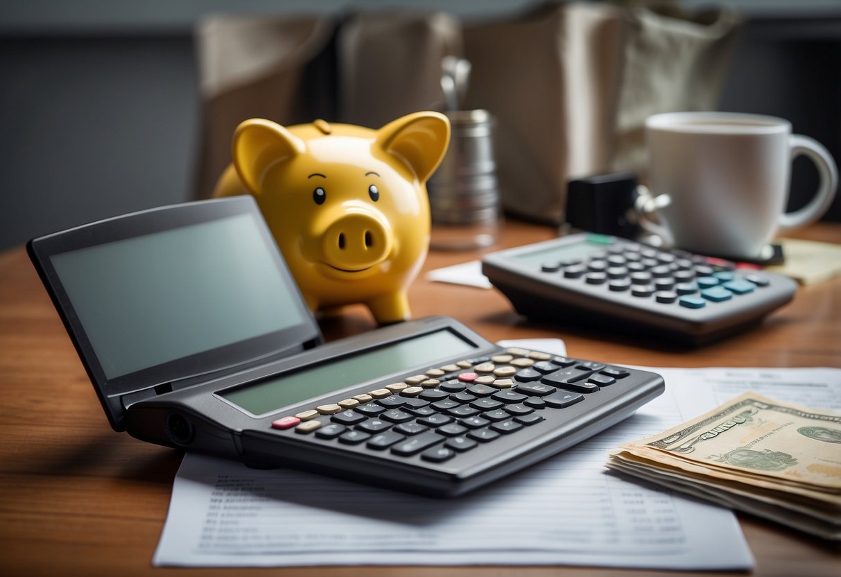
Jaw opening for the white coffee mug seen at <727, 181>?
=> Approximately 11.5 centimeters
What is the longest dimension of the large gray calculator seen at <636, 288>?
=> Approximately 16.1 centimeters
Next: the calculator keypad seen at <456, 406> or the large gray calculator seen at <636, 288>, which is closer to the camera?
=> The calculator keypad
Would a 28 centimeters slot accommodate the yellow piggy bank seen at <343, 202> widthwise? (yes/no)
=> Yes
